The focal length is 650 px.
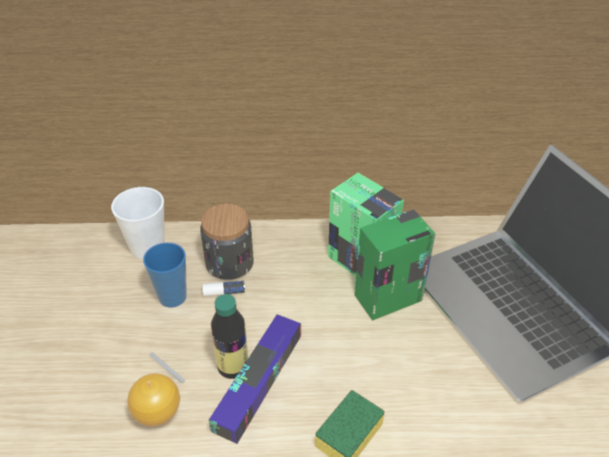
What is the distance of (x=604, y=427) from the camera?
3.080ft

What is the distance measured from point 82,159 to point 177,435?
1713 millimetres

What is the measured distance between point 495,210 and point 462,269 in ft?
3.75

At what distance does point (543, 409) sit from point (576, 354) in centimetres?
11.5

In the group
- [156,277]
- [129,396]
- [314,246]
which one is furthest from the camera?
[314,246]

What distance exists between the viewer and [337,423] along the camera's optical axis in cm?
90.2

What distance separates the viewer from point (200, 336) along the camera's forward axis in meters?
1.05

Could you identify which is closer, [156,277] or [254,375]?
[254,375]

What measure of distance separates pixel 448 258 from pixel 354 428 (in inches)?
15.47

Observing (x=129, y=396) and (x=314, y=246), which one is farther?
(x=314, y=246)

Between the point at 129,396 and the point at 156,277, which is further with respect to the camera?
the point at 156,277

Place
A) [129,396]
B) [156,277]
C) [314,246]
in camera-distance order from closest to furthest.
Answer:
[129,396] → [156,277] → [314,246]

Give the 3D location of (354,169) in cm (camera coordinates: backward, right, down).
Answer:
(-237.9, 18.3, -21.6)

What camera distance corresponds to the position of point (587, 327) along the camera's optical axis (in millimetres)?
1053

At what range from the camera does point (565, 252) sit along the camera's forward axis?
109.9 cm

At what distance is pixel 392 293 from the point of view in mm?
1050

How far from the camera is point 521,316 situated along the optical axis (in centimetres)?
106.8

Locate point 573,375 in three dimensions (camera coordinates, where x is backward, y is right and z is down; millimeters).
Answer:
(-990, 407, 223)

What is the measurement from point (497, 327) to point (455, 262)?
151 millimetres

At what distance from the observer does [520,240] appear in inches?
46.18

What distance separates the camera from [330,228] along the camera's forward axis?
1.13m

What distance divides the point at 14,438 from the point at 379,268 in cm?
57.7

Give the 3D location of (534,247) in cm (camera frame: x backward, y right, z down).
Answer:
(-115.0, 40.4, 3.4)
